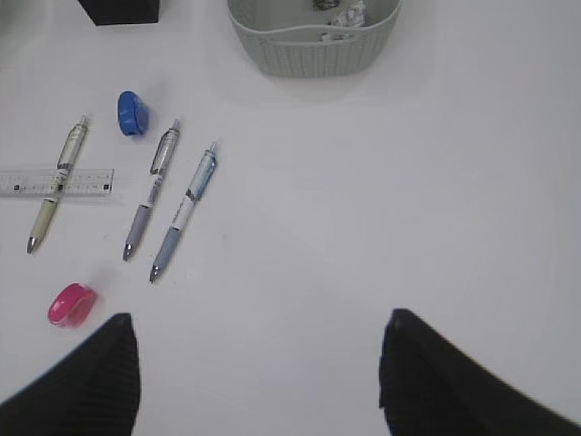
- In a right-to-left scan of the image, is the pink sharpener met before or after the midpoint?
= after
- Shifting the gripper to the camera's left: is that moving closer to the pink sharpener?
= yes
